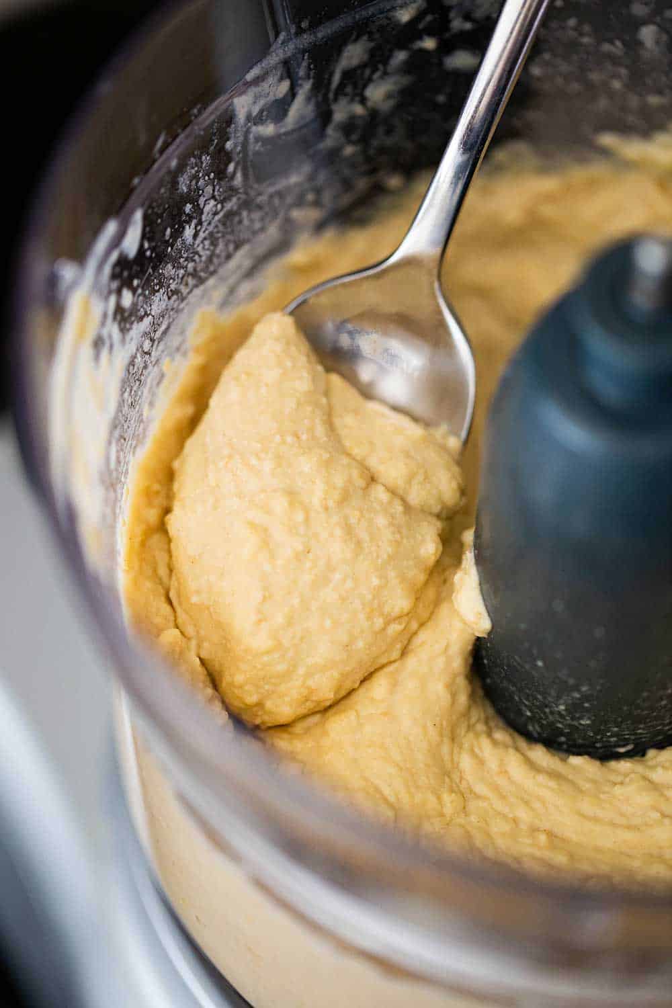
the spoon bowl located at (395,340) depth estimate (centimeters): 36.2
